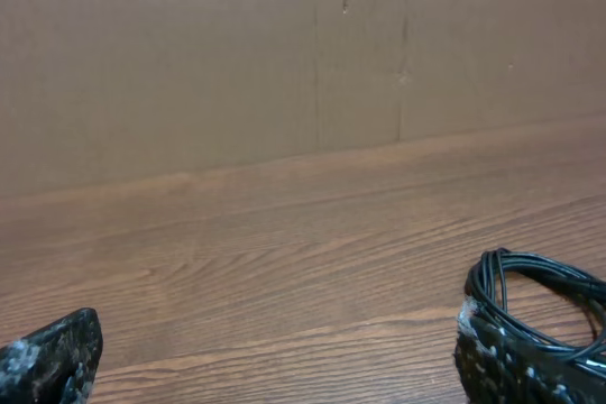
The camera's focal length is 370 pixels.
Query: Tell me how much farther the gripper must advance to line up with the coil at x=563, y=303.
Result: 0.167 meters.
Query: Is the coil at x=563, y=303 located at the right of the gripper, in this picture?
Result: Yes.
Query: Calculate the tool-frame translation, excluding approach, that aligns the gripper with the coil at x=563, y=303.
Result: 0.238 meters to the right / 0.139 meters down.
